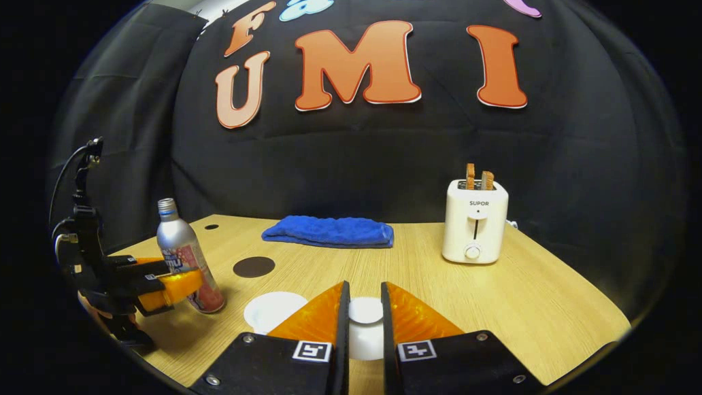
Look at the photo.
[INFO] lens-to-spot at pixel (279, 103) distance (millimetres): 615
[INFO] the spot at pixel (264, 187) depth value (millimetres): 715
[INFO] the spot at pixel (264, 187)–the spot at pixel (191, 148) distance (millimetres): 512
[INFO] camera range to the spot at pixel (500, 179) (millimetres): 482
[INFO] lens-to-spot at pixel (234, 172) distance (millimetres): 732
[INFO] the spot at pixel (498, 64) camera range (millimetres): 354
